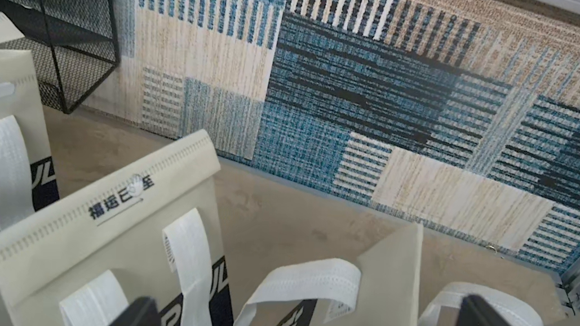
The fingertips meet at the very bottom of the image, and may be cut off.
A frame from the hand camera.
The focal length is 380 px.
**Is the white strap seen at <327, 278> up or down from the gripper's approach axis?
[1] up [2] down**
[2] down

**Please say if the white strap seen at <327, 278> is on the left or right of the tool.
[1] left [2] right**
[2] right

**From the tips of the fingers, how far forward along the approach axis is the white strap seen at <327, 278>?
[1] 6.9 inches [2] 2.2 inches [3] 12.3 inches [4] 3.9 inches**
[4] 3.9 inches

